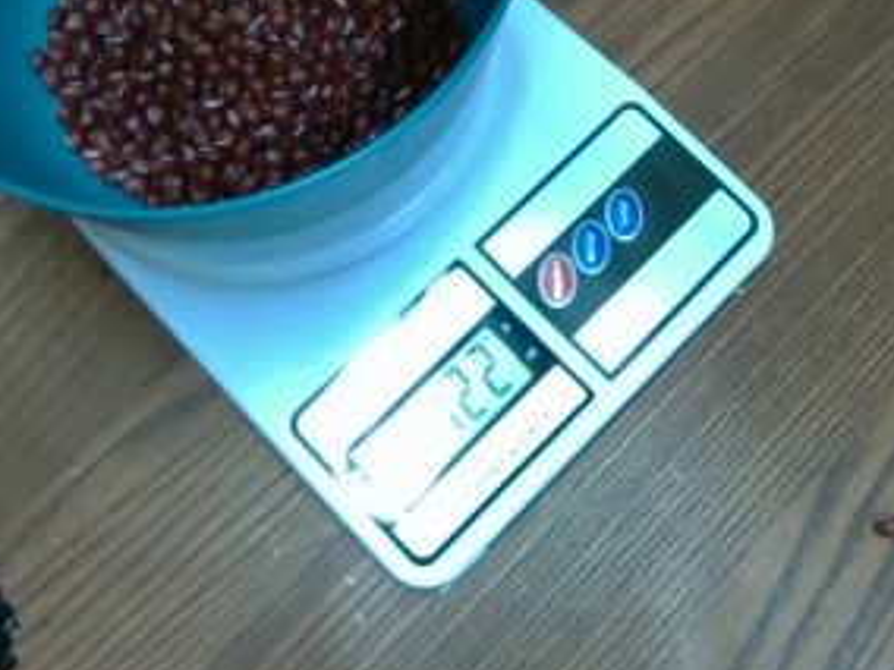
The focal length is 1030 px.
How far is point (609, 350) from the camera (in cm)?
29.4
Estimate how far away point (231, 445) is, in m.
0.302
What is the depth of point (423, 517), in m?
0.278
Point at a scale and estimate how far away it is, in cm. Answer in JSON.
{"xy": [426, 335], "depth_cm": 29.3}
